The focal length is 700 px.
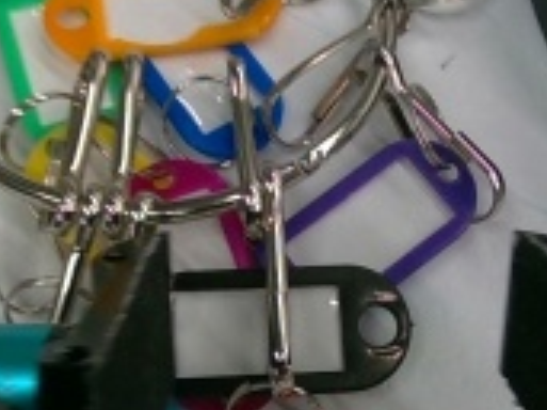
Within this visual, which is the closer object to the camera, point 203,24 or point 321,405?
point 321,405

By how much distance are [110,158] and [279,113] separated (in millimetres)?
33

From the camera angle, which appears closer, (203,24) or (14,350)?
(14,350)

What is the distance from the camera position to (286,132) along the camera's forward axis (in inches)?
5.47

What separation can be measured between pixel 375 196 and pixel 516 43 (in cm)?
4.5

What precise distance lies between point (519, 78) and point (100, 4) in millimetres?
86

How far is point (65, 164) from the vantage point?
4.94 inches

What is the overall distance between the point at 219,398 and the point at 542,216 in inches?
2.73

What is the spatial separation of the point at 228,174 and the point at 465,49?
5.5 cm

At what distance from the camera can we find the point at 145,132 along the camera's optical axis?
13.7cm

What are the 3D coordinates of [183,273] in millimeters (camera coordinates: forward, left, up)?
(121, 16, -12)

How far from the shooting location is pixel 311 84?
143mm

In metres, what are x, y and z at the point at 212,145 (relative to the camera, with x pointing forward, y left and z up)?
(0.134, 0.012, 0.011)

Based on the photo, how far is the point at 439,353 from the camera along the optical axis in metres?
0.123

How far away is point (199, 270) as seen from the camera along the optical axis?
0.418 ft

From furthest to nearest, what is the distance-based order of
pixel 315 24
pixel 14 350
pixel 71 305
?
pixel 315 24 > pixel 71 305 > pixel 14 350

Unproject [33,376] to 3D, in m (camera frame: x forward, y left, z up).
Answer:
(0.071, 0.025, -0.018)

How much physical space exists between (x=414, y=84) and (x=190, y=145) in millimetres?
45

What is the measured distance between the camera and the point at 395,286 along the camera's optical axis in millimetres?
122

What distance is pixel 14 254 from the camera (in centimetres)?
13.2

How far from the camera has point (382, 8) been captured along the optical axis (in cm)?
14.2

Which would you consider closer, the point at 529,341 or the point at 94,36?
the point at 529,341

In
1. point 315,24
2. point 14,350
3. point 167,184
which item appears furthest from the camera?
point 315,24
